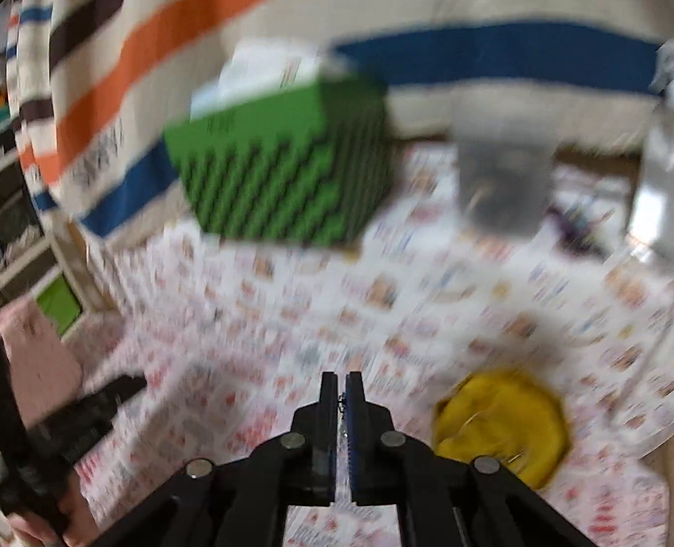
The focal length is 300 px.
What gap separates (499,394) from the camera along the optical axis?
0.728 feet

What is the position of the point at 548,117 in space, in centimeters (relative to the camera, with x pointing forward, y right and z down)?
(15.3, 14.7, -11.5)

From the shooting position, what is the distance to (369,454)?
0.243 feet

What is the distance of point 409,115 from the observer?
26.5 cm

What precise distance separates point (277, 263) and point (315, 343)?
0.104 metres

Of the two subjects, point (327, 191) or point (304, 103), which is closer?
point (304, 103)

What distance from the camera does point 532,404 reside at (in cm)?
20.1

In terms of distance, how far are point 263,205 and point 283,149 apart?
5.7 centimetres

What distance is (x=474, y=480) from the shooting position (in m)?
0.056

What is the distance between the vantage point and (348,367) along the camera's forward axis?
0.309 metres

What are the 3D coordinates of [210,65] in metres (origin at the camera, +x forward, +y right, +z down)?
(0.267, -0.145, -0.245)

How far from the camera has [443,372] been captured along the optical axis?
0.283 metres

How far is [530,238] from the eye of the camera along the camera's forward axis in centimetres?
21.1

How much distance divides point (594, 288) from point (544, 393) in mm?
100

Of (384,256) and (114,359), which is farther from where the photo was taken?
(114,359)

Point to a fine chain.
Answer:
(341, 403)

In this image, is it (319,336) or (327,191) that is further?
(319,336)

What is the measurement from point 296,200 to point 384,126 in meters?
0.130
